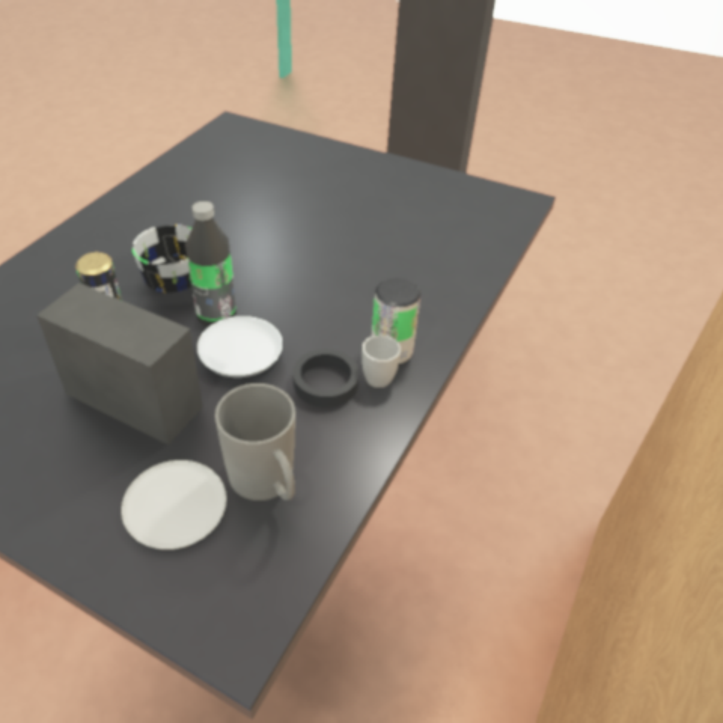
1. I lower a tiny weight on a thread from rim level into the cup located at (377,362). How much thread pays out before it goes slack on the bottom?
6.1 centimetres
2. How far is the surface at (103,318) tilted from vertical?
90 deg
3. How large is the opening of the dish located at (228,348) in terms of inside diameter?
12.7 centimetres
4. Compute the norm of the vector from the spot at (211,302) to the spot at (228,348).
7.9 centimetres
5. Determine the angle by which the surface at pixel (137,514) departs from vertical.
87 deg
